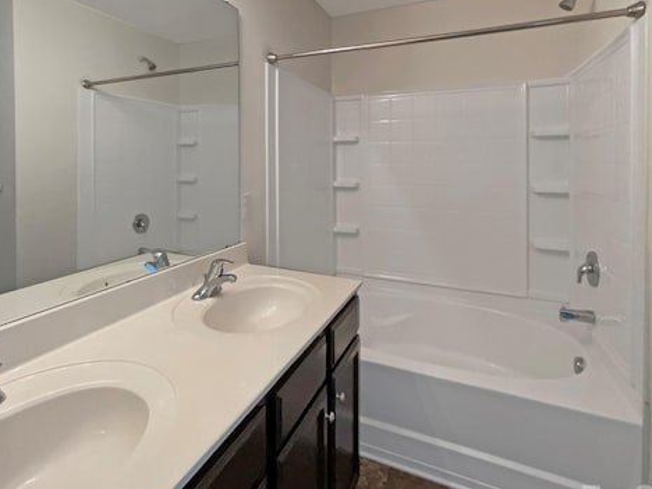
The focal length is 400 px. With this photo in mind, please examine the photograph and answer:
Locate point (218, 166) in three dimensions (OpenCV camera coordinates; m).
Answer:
(-0.45, -0.32, 1.61)

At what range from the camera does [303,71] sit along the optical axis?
2.38 meters

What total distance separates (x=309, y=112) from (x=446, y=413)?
5.72ft

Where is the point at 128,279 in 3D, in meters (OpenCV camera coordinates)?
(-0.60, 0.11, 1.15)

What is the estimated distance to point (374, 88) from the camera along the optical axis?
278cm

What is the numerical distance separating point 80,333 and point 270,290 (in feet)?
2.26

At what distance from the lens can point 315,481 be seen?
110 centimetres

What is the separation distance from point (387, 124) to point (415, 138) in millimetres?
210

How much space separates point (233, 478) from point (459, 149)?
233cm

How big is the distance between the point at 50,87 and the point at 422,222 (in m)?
2.23

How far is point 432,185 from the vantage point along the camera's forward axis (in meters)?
2.65

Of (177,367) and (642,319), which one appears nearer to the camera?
(177,367)

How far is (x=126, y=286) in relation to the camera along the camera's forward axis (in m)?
1.10

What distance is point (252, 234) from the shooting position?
6.09 ft

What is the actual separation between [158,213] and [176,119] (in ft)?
1.15

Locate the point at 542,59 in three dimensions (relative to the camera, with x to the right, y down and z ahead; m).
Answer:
(1.24, -1.08, 2.44)

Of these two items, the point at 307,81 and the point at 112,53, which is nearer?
the point at 112,53

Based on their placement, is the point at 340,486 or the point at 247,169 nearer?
the point at 340,486

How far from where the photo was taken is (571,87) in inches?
89.6

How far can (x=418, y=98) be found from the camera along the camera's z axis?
2620mm

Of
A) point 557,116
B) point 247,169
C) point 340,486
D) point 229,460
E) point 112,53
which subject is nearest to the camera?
point 229,460

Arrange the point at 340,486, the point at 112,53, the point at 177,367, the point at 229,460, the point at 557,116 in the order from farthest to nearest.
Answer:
the point at 557,116 > the point at 340,486 > the point at 112,53 > the point at 177,367 > the point at 229,460

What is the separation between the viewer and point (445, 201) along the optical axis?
264 cm
